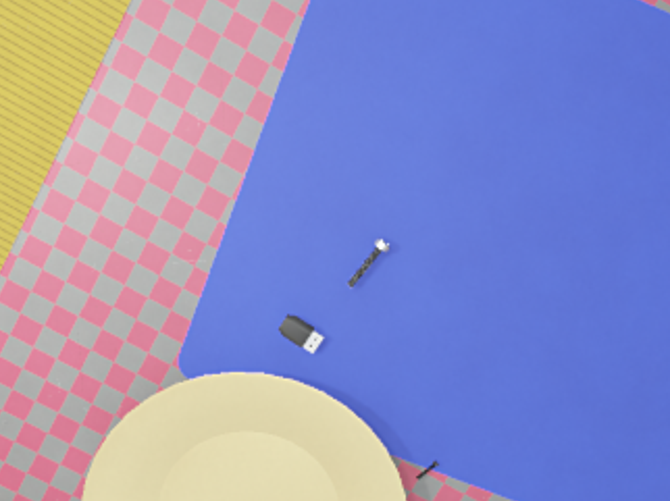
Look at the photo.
<question>How far do you reckon point (x=591, y=368) is from the plug located at (x=300, y=333)? Measure in millimetres. No need to be exact. Answer in JSON.</question>
<answer>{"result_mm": 216}</answer>
<question>hey which is further back, point (x=23, y=129) or the plug located at (x=300, y=333)
Answer in JSON.</question>
<answer>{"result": "point (x=23, y=129)"}</answer>
<question>I'd like the distance from the camera to the bolt located at (x=369, y=260). Measure in millimetres. No need to be exact. Answer in JSON.</question>
<answer>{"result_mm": 409}</answer>
